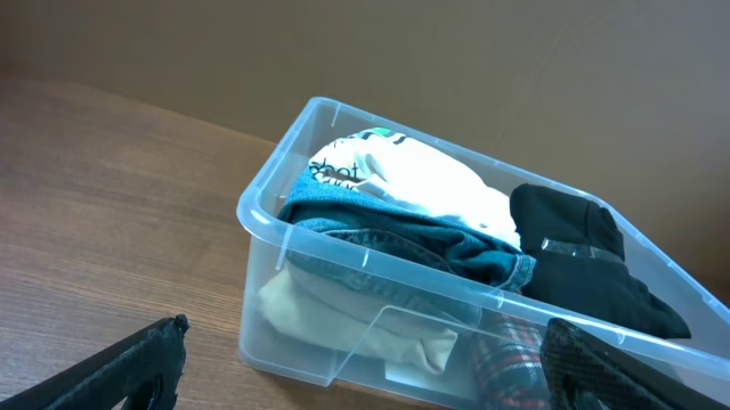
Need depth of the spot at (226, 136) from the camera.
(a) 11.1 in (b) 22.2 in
(b) 22.2 in
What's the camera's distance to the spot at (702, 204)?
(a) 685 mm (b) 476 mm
(a) 685 mm
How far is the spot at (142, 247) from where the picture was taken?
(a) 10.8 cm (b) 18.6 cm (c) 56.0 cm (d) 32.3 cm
(d) 32.3 cm
